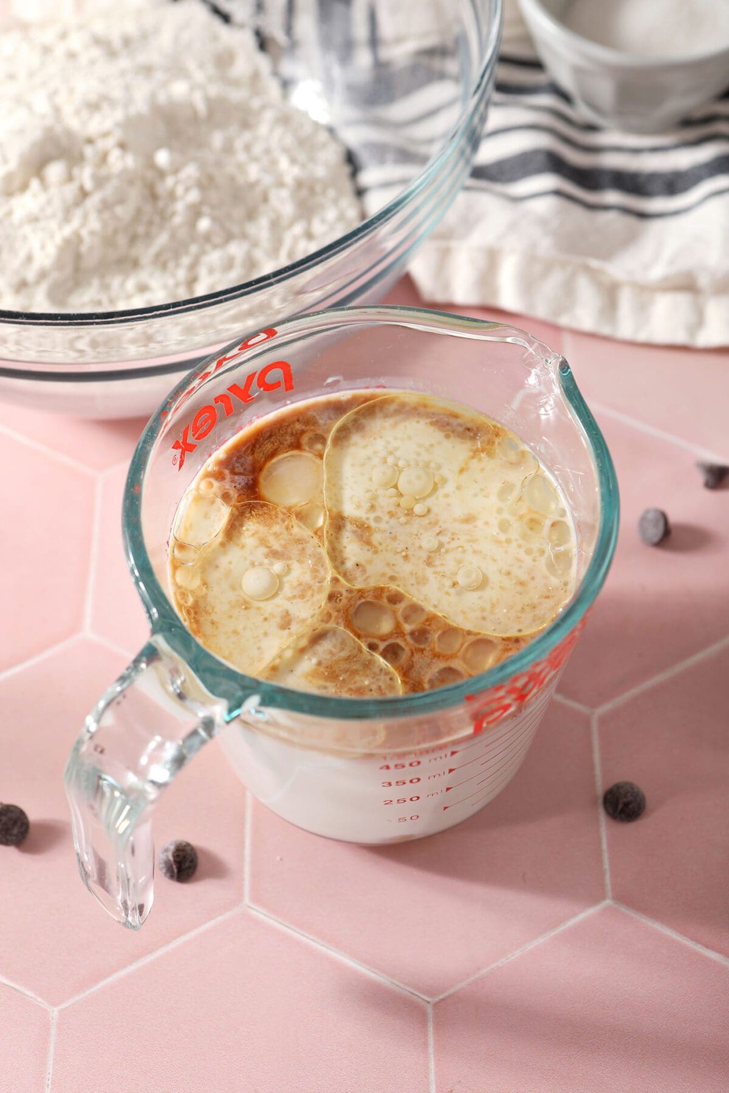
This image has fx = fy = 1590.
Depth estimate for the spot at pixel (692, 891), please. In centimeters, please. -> Approximately 43.3 cm.
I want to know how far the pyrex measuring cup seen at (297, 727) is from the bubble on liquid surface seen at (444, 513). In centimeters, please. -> Approximately 8.1 cm.
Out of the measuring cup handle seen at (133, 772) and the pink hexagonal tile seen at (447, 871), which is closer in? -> The measuring cup handle.
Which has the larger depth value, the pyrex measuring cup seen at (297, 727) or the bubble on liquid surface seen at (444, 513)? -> The bubble on liquid surface.
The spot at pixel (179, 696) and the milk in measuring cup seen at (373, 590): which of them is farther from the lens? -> The milk in measuring cup seen at (373, 590).
